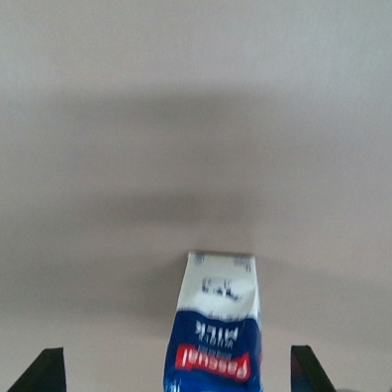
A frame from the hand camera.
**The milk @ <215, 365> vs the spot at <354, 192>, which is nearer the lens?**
the milk @ <215, 365>

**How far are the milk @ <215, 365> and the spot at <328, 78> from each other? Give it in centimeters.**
27.2 centimeters

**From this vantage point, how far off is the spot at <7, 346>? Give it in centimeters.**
51.5 centimeters

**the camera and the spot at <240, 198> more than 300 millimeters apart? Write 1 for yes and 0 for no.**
1

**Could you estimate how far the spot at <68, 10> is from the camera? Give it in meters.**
0.377 meters

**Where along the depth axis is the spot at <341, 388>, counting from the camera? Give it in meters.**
0.452 meters

